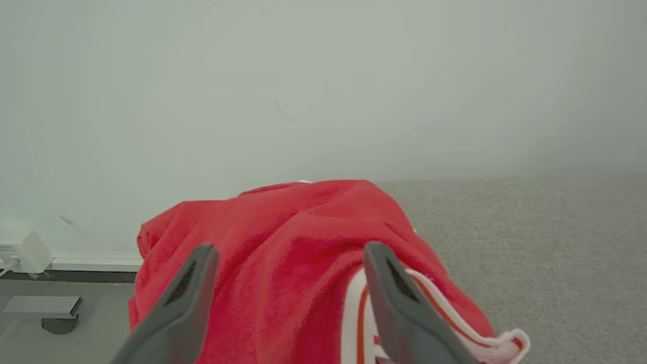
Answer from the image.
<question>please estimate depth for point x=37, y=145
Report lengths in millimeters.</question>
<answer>603 millimeters</answer>
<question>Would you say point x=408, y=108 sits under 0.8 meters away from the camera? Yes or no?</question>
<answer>yes</answer>
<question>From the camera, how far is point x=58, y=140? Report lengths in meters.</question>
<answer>0.592 meters</answer>
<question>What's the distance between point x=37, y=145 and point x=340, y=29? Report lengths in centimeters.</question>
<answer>55.9 centimeters</answer>
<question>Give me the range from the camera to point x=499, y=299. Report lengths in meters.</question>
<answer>0.228 meters</answer>
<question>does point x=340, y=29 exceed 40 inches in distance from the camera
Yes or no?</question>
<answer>no</answer>
